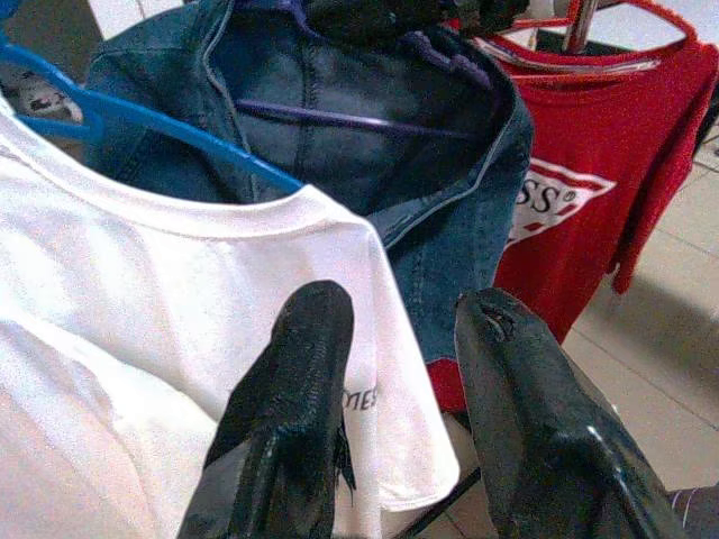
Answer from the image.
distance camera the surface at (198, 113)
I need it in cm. 28.7 cm from the camera.
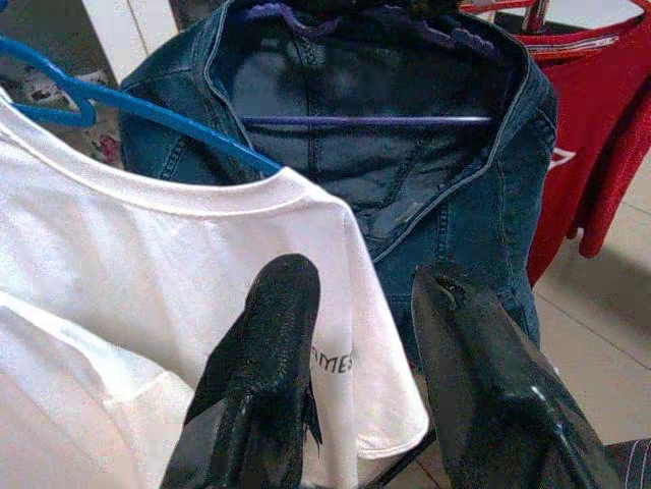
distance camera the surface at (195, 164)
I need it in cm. 33.2 cm from the camera.
